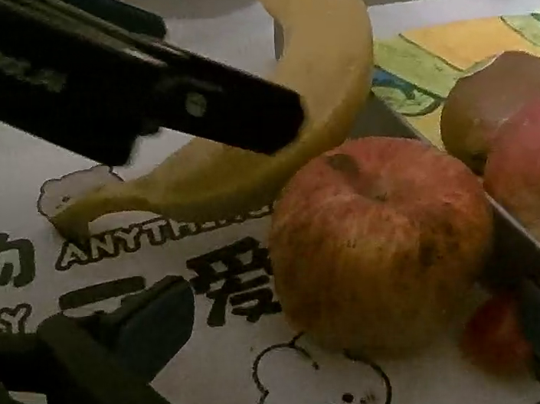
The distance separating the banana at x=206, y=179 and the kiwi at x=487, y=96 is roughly 11.0 cm.
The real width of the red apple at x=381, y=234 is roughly 5.8 cm.
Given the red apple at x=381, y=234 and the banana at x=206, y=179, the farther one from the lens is the banana.
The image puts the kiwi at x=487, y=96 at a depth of 21.8 cm.
